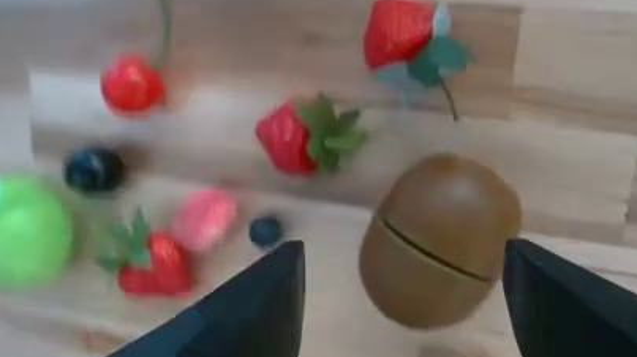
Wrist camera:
**Question:** How far ahead of your fingertips is the cherry at (131,84), counting only the way the gripper faces in centimetres? Roughly is fine. Just the number.
**Answer:** 12

**Question:** How far ahead of your fingertips is the brown kiwi at (440,259), counting only the way the gripper faces in centimetres? Roughly is fine. Just the number.
**Answer:** 6

**Question:** How far ahead of your fingertips is the green ball at (10,229), counting only the way the gripper faces in centimetres? Roughly is fine. Just the number.
**Answer:** 11

**Question:** Operator check: the brown kiwi at (440,259) left or right of TCP?
**Answer:** right

**Question:** Need to align with the cherry at (131,84): what's my horizontal and vertical correction in centimetres? Roughly is fine.
**Answer:** left by 11; up by 1

**Question:** Must the end effector translate rightward to align with the green ball at (10,229)?
**Answer:** no

